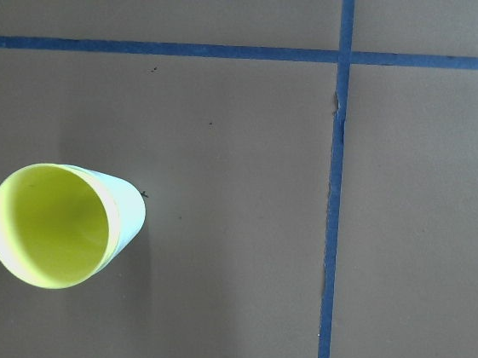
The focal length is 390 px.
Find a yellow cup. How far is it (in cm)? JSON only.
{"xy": [63, 219], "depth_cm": 31.4}
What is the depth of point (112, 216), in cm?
25.5
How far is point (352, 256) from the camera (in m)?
0.345
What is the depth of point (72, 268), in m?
0.276
